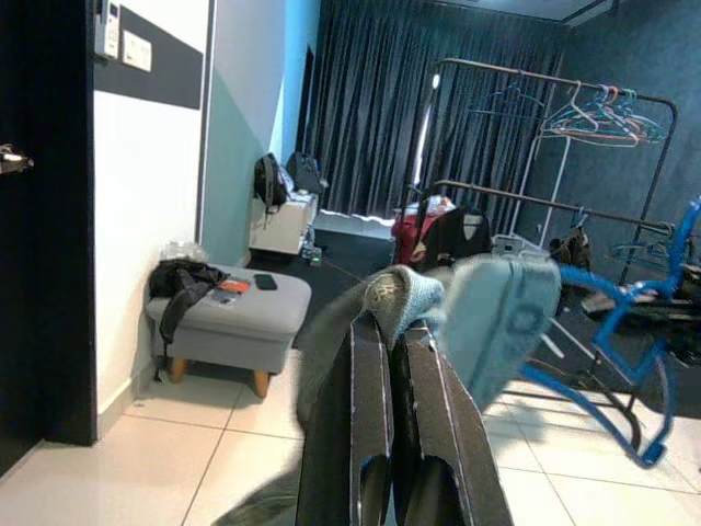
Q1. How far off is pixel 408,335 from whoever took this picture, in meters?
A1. about 0.089 meters

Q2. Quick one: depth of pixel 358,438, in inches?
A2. about 2.6 inches

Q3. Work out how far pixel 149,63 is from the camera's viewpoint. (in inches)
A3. about 50.6 inches

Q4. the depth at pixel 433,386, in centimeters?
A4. about 7.7 centimeters

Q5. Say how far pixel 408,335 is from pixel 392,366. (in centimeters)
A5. about 0.8 centimeters

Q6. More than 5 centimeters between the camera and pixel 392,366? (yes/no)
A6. yes

